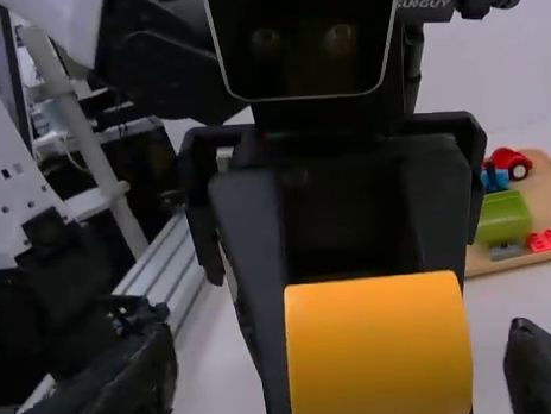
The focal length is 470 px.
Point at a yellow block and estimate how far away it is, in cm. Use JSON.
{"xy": [378, 345], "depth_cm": 7.8}
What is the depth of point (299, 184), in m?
0.140
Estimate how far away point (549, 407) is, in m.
0.061
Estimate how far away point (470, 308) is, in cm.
44.9
